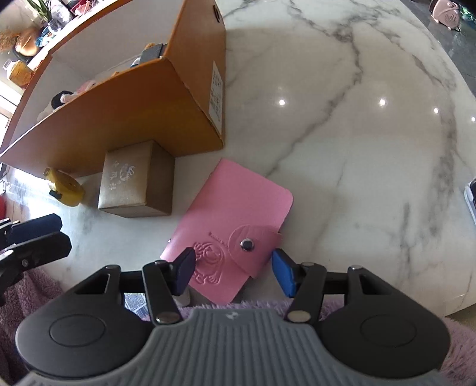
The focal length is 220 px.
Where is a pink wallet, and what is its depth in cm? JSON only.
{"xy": [232, 231], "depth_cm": 16.5}
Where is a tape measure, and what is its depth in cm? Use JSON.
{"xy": [67, 188], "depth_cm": 20.7}
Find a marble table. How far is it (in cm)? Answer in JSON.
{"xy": [357, 133], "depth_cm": 18.0}
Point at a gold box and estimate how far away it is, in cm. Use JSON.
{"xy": [135, 181], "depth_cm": 16.9}
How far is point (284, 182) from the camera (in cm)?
18.6
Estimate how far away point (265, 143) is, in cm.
19.9
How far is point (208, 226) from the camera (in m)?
0.17
